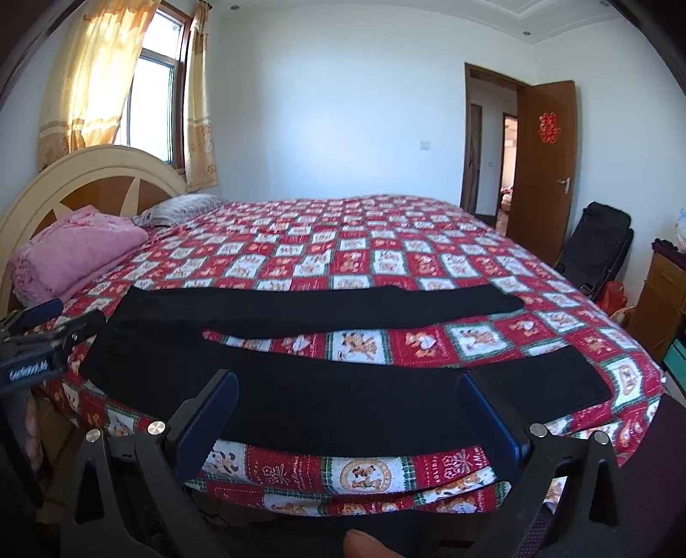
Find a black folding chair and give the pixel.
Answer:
(600, 254)

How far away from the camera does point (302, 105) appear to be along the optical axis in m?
2.004

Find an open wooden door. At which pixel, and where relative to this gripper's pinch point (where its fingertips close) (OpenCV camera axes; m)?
[544,171], offset (2.014, -1.298, 1.757)

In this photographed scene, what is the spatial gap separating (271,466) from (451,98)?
295.4cm

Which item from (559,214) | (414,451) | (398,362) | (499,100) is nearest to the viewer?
(414,451)

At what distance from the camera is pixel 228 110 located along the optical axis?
6.412 feet

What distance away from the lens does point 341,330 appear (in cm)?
41.3

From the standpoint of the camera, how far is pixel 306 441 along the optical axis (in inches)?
10.22

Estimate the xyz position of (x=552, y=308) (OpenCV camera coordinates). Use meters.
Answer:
(0.427, 0.027, 0.422)

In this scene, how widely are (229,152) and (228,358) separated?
101.52 inches

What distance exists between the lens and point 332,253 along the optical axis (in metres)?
0.720

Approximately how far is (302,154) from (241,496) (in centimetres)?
258.1

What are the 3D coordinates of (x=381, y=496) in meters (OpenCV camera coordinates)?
(0.039, 0.219, 0.224)

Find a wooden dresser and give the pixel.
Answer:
(660, 292)

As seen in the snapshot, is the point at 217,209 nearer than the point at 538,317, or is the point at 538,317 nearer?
the point at 538,317

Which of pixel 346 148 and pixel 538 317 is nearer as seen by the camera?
pixel 538 317

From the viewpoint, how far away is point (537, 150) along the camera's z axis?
6.251 feet

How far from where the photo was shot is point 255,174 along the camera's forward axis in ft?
7.590

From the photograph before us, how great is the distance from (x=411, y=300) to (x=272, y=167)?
2.353m

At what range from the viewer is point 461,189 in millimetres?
2385
